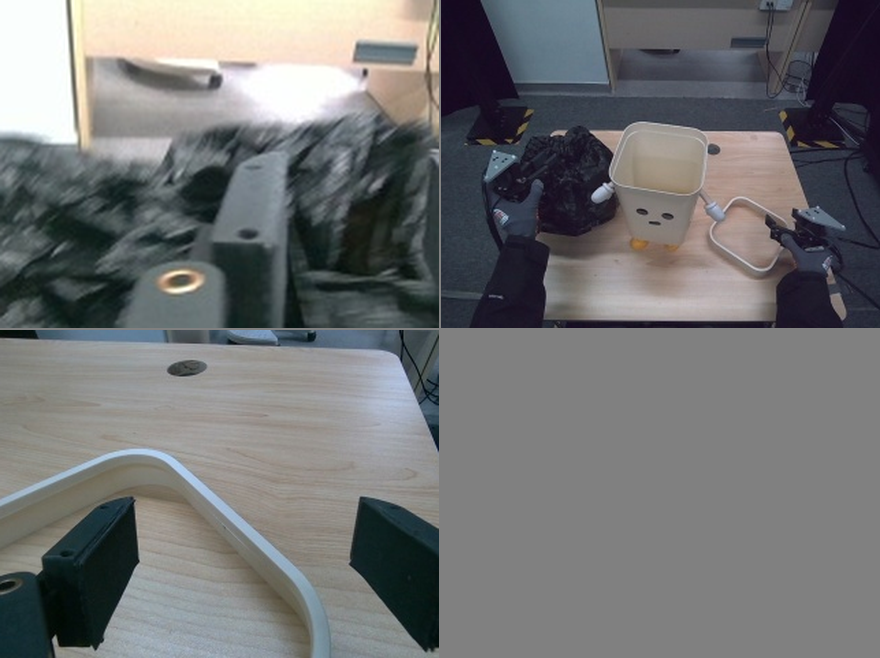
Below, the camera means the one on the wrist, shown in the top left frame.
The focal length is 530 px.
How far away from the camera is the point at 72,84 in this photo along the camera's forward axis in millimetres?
1494

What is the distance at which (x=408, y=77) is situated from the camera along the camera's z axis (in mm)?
1853

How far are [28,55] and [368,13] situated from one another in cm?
92.3

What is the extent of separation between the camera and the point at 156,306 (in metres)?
0.067

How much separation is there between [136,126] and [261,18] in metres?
0.578

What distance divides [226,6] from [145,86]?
688 mm

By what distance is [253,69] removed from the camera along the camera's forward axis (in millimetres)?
2299

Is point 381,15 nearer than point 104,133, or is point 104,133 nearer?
point 381,15

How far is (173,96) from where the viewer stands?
2007 millimetres

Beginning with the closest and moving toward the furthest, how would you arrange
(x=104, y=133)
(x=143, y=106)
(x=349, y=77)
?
(x=104, y=133)
(x=143, y=106)
(x=349, y=77)

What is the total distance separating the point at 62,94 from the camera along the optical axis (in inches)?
59.05

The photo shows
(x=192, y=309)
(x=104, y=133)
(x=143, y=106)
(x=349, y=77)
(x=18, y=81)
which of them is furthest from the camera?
(x=349, y=77)

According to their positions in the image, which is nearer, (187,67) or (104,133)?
(104,133)

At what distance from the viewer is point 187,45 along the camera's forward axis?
4.902ft

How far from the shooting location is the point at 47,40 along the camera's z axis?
1415 mm

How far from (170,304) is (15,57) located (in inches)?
58.29

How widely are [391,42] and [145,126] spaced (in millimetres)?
831

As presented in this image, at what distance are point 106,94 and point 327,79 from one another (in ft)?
3.029

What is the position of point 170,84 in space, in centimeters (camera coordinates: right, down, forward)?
(-17.9, -30.5, 209.9)

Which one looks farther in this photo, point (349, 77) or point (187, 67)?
point (349, 77)

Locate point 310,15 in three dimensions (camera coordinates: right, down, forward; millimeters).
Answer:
(258, -418, 1483)

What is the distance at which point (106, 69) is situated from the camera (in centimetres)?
214.9

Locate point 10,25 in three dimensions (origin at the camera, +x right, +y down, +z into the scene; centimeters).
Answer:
(-49.7, -33.7, 138.4)
